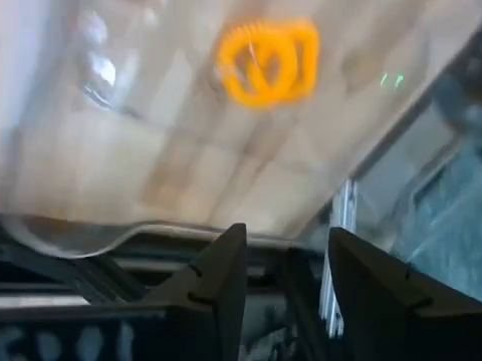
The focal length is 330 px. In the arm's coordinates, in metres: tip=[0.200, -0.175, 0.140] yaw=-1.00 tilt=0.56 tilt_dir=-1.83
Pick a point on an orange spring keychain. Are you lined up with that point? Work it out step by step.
Orange spring keychain: at (263, 39)
Where the gripper would land: (181, 54)
Offset right in the image: about 0.062 m
Offset up in the image: about 0.003 m
Image right, in the arm's axes = (cos(yaw), sin(yaw)) = (cos(-1.00), sin(-1.00)) = (0.540, -0.841)
Image up, in the arm's axes = (-sin(yaw), cos(yaw)) = (0.841, 0.540)
Move = offset right * image right + offset up * image up = 0.062 * (0.540, -0.841) + 0.003 * (0.841, 0.540) = (0.036, -0.051) m
Target = tip + move = (0.200, -0.175) + (0.036, -0.051) = (0.236, -0.226) m
Length of the move = sqrt(0.036^2 + (-0.051)^2) = 0.062 m
Lined up (within 0.02 m)? 0.062 >= 0.02, so no
